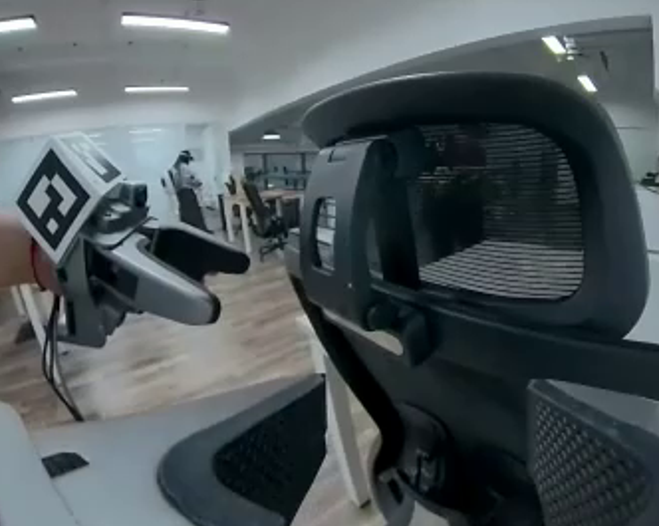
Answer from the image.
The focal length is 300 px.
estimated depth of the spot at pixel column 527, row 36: 159 cm
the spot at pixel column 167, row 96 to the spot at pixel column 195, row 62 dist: 74 cm
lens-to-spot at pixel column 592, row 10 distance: 110 cm
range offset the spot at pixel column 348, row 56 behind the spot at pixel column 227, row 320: 51 cm
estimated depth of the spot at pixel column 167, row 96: 478 cm
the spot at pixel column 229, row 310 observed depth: 261 cm
